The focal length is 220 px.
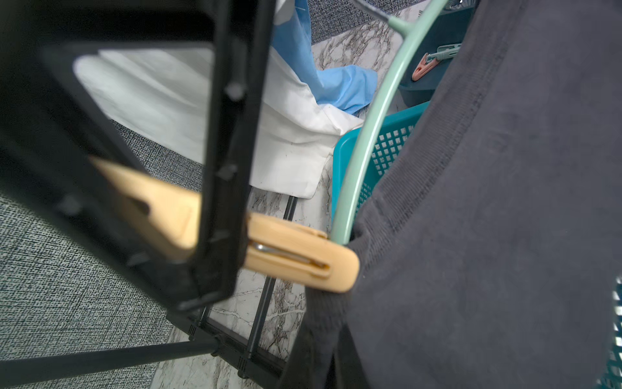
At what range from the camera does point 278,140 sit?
445 mm

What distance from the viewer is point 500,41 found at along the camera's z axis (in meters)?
0.108

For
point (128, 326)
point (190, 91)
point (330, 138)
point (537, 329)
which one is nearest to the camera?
point (537, 329)

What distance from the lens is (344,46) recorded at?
1.975 ft

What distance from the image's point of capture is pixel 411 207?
9.6 centimetres

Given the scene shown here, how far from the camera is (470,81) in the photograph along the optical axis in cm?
10.7

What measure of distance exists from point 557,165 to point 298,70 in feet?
1.120

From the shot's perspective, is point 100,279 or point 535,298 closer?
point 535,298

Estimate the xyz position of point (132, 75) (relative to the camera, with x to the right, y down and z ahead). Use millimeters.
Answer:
(-248, -154, 289)

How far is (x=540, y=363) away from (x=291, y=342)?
33.9 cm

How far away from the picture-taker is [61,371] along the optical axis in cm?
23.1

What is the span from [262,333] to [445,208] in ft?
1.302

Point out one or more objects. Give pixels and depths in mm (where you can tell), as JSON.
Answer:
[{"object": "mint-green hanger", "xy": [366, 135]}, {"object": "beige clothespin", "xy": [296, 259], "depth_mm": 71}]

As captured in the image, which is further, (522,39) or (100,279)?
(100,279)

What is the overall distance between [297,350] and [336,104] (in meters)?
0.459

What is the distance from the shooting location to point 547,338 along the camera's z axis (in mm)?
98

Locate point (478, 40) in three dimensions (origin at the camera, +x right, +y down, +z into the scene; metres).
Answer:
(0.082, -0.075, 0.111)

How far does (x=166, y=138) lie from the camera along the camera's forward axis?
1.138ft
